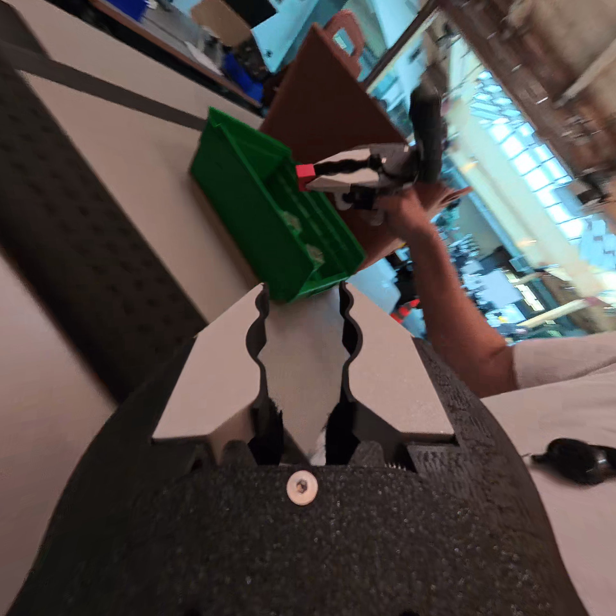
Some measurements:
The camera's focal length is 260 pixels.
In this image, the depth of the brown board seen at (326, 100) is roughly 490 mm.
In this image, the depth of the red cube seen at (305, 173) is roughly 365 mm.
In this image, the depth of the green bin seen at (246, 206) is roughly 375 mm.
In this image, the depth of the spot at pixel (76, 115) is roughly 321 mm.
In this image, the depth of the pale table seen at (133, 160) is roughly 350 mm.
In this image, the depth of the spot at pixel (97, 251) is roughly 226 mm.
